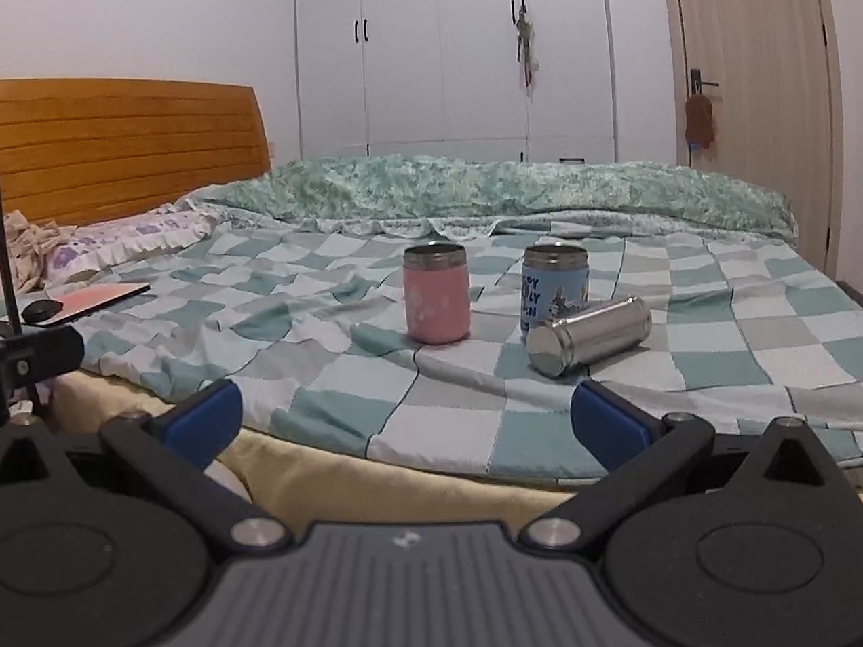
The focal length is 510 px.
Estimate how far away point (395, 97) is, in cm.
255.9
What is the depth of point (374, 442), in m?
0.387
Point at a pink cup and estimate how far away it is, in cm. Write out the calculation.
Pixel: (436, 293)
Opposite edges: (404, 296), (469, 291)
Apparent size = √((469 − 404)² + (296 − 291)²) = 65 px
Real size ≈ 7.9 cm
Distance = focal length × real size ÷ apparent size = 510 × 7.9 ÷ 65 = 62.0 cm
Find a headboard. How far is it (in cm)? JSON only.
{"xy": [89, 142], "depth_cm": 144.9}
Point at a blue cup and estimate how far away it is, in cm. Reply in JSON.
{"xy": [553, 288], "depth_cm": 56.1}
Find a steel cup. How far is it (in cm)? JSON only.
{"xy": [589, 336], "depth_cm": 50.6}
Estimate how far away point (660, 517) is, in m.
0.056
